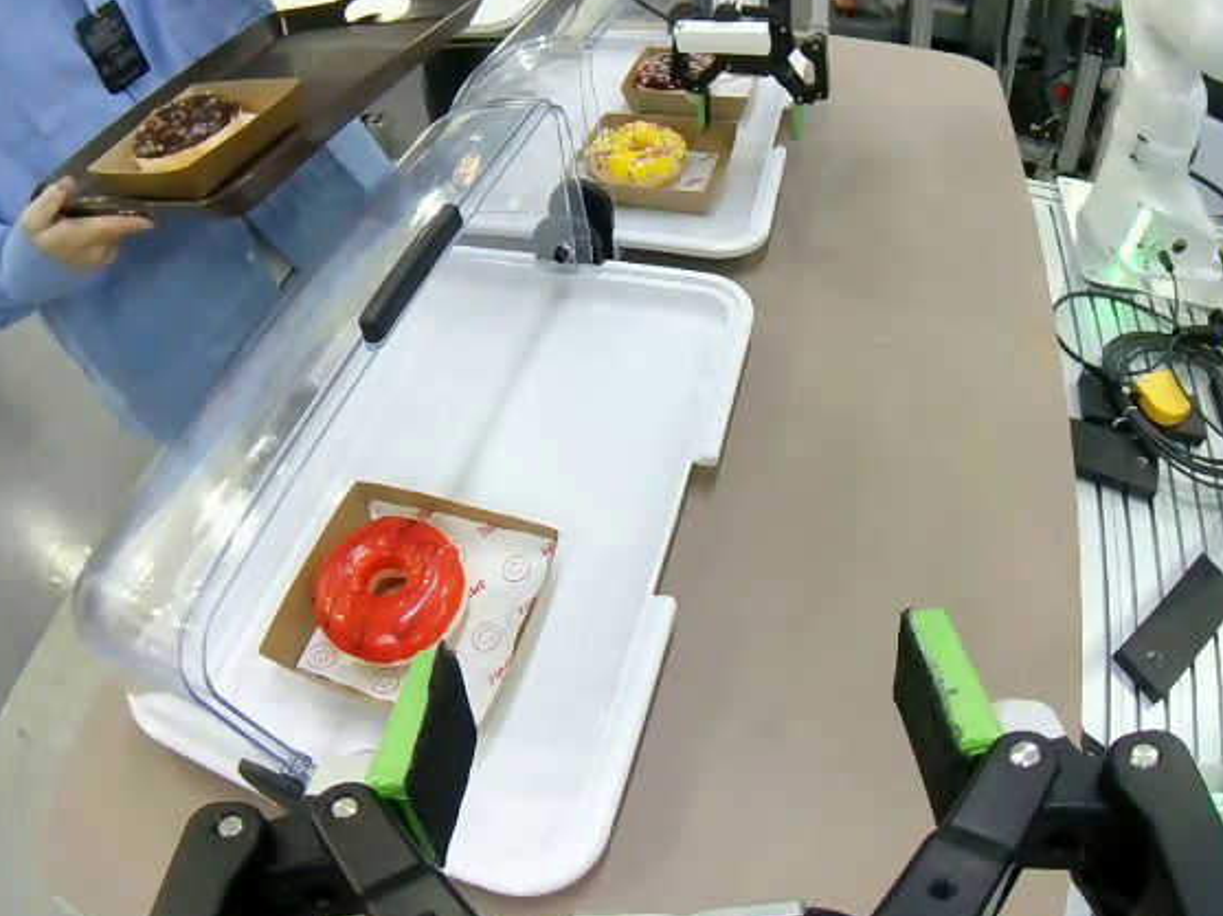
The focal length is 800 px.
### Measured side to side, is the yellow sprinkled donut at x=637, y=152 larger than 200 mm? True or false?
False.

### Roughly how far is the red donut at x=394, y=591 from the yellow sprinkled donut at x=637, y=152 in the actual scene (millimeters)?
479

